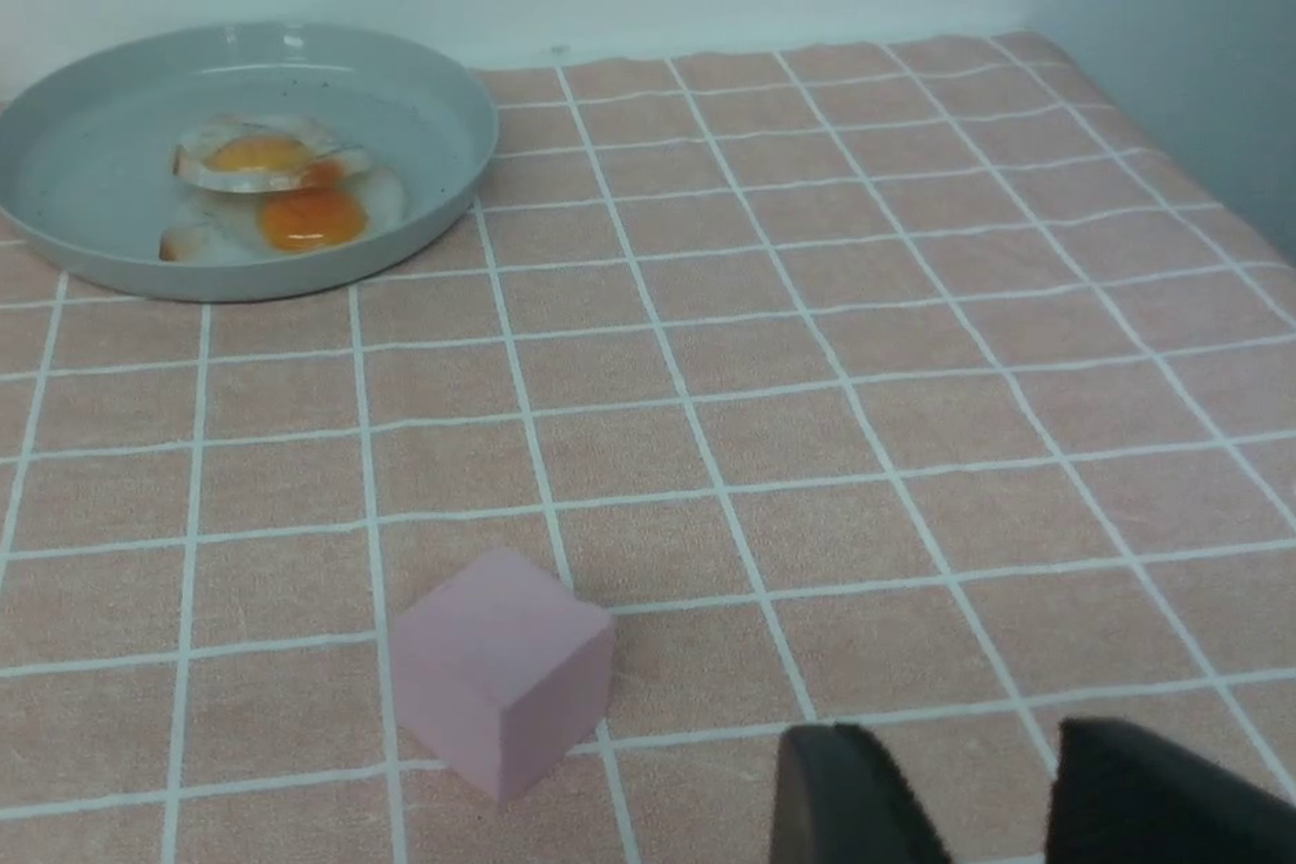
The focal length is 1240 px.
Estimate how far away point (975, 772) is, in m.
0.274
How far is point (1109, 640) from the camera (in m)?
0.300
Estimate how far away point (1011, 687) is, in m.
0.291
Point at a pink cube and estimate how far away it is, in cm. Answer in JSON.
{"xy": [499, 640], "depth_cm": 25.7}
